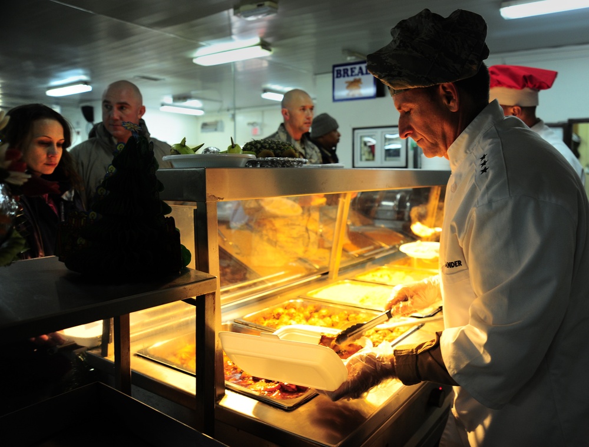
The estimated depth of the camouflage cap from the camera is 1.3 m.
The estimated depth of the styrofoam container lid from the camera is 1.3 m.
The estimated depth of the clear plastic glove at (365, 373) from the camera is 1.4 m.
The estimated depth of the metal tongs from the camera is 1.7 m.
